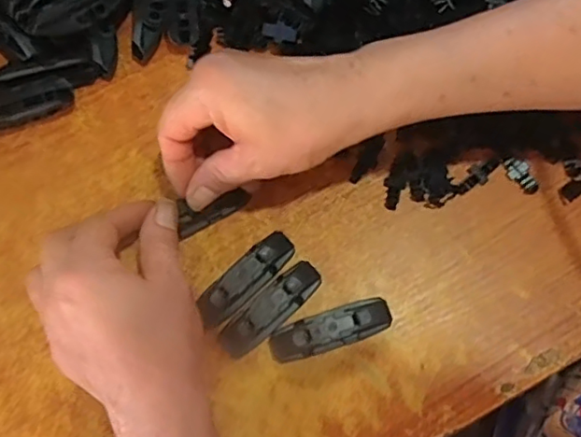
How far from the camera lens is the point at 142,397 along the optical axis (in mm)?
283

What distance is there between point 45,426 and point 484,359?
267mm

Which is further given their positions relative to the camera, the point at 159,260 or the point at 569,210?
the point at 569,210

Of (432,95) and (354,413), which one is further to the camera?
(354,413)

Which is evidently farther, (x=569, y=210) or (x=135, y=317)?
(x=569, y=210)

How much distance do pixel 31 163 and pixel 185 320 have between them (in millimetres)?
174

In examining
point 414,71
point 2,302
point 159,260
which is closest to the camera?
point 414,71

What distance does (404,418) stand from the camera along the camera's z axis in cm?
34.8

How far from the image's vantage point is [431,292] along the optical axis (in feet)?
1.217

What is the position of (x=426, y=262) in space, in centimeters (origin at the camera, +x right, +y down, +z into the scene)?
(8.7, 2.8, 37.5)

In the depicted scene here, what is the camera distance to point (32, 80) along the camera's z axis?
1.294 feet

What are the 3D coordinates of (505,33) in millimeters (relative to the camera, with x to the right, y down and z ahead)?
(104, -89, 283)

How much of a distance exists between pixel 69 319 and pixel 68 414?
0.276 feet

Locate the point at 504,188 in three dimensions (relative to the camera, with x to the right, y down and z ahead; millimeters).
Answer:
(140, -20, 383)

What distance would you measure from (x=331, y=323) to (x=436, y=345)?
70 millimetres

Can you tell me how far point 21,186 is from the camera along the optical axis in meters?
0.393

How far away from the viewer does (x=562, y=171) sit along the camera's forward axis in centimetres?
38.2

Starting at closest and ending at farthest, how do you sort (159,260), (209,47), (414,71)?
(414,71)
(159,260)
(209,47)

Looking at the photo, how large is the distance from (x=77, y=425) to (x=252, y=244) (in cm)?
15.1

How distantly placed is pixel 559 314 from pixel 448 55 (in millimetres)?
179

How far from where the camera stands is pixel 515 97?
30.1 centimetres

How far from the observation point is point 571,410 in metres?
0.321

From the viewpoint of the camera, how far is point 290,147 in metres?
0.309
